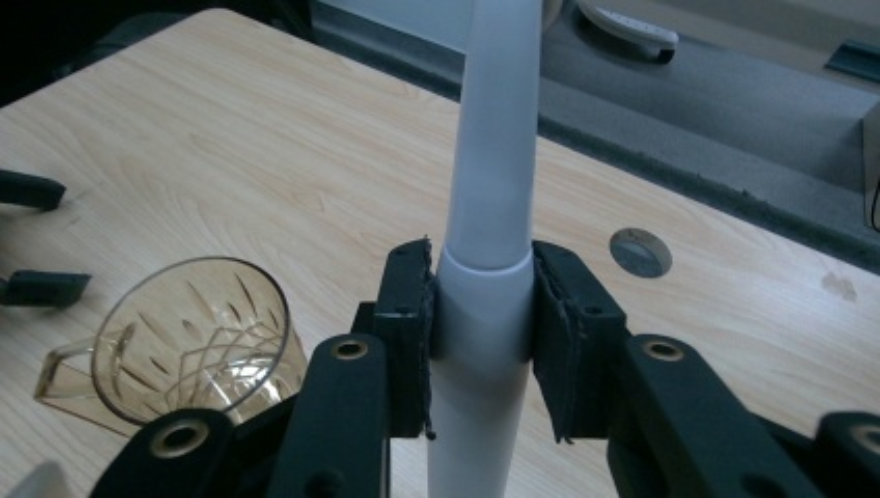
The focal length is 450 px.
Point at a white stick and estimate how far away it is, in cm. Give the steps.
Position in the image: (484, 272)
Opposite edges: (444, 247), (529, 250)
Size in pixels = sqrt((529 - 444)^2 + (250 - 247)^2) = 85 px
Real size: about 1.6 cm
Depth = focal length * real size / size in pixels = 450 * 1.6 / 85 = 8.5 cm
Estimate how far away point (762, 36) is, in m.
1.048
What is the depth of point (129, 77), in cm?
44.5
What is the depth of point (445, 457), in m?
0.115
